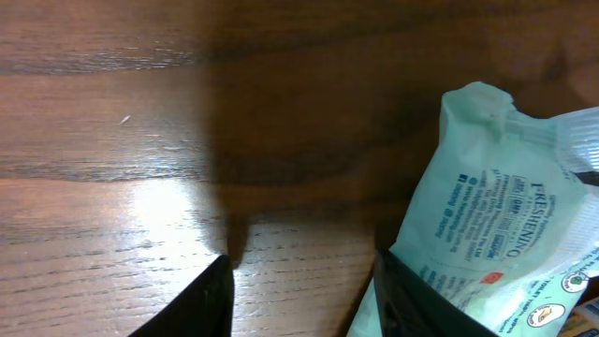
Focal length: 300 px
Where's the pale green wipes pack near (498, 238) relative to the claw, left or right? Right
